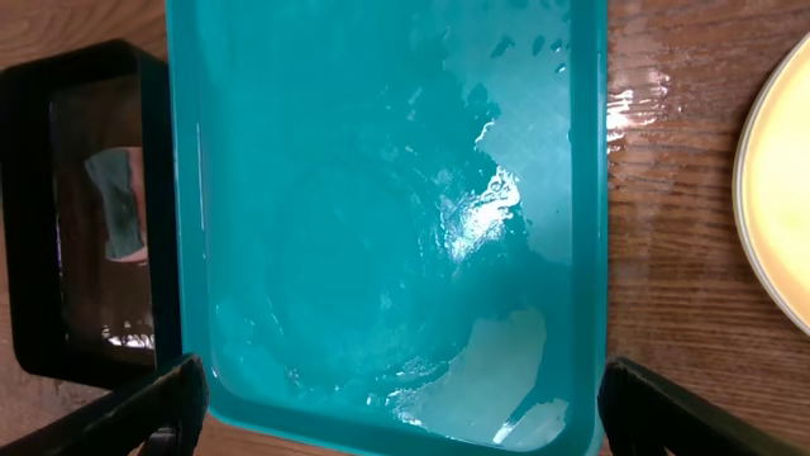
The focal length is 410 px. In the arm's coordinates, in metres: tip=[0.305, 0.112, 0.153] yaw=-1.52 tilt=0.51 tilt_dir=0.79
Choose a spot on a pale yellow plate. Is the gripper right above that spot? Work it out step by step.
Pale yellow plate: pixel (782, 177)
Going straight down, the gripper lands at: (496, 270)
Offset right in the image ≈ 0.130 m
Offset up in the image ≈ 0.052 m
Image right, in the arm's axes = (cos(yaw), sin(yaw)) = (cos(-1.52), sin(-1.52)) = (0.051, -0.999)
Image up, in the arm's axes = (-sin(yaw), cos(yaw)) = (0.999, 0.051)
Move = offset right × image right + offset up × image up = 0.130 × (0.051, -0.999) + 0.052 × (0.999, 0.051) = (0.059, -0.127) m
Target = tip + move = (0.305, 0.112) + (0.059, -0.127) = (0.364, -0.015) m
Length of the move = √(0.059² + (-0.127)²) = 0.140 m
Lined up (within 0.02 m)? 0.140 ≥ 0.02, so no
